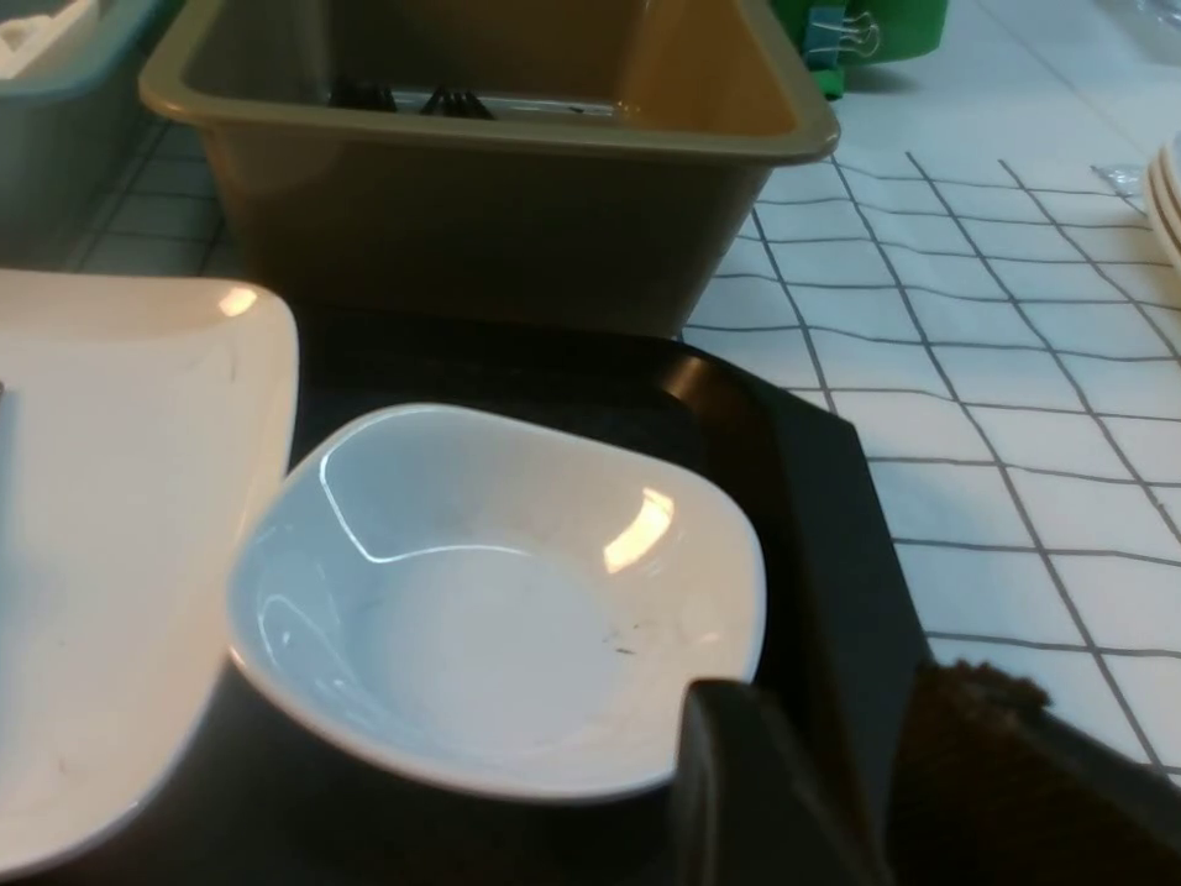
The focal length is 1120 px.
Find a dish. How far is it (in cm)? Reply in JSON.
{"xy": [478, 604], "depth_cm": 31.3}
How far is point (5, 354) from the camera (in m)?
0.39
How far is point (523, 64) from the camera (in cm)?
60.9
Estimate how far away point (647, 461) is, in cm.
32.0
